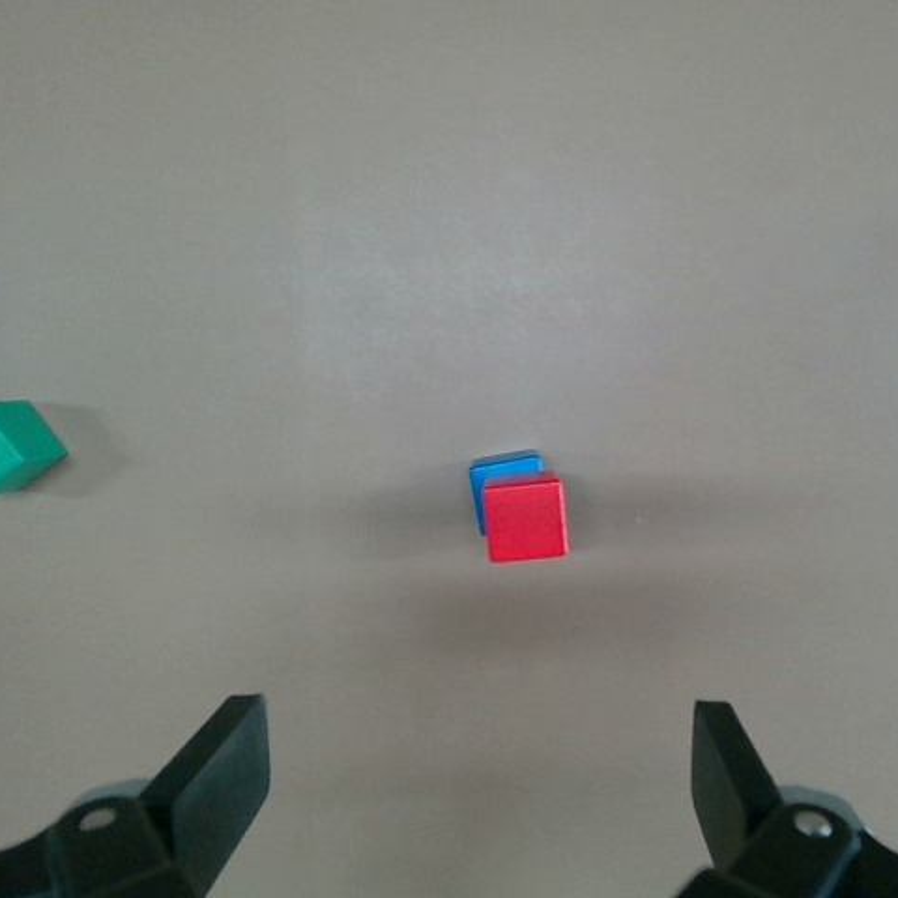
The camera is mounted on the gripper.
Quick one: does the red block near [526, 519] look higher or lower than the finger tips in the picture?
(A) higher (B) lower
A
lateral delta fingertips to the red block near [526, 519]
right by 1 centimeter
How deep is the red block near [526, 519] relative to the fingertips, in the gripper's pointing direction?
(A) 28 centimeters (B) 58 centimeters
A
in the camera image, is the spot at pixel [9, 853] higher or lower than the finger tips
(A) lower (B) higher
A
